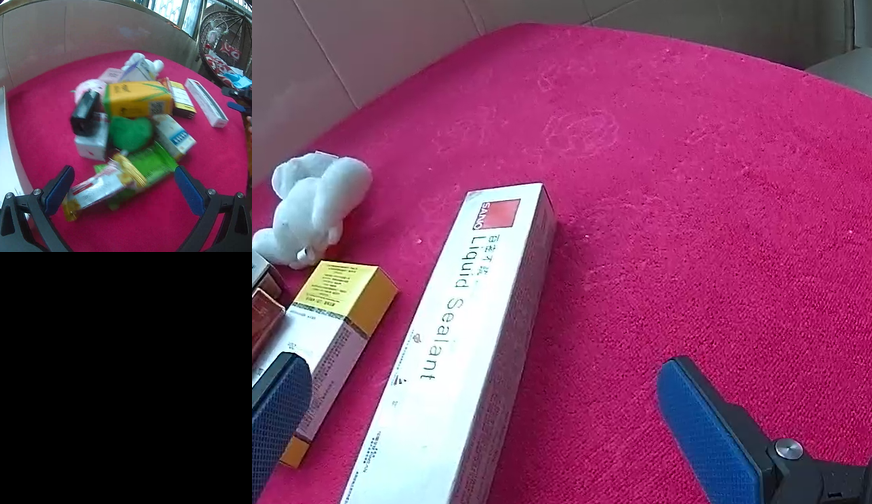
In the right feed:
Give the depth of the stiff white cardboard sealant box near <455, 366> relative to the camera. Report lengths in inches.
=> ~6 inches
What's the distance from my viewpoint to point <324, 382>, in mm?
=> ~172 millimetres
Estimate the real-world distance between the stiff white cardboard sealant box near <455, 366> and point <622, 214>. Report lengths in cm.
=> ~11 centimetres
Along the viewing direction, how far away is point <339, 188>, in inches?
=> ~9 inches
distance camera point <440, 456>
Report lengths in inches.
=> ~5 inches
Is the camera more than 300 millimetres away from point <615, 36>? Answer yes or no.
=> yes
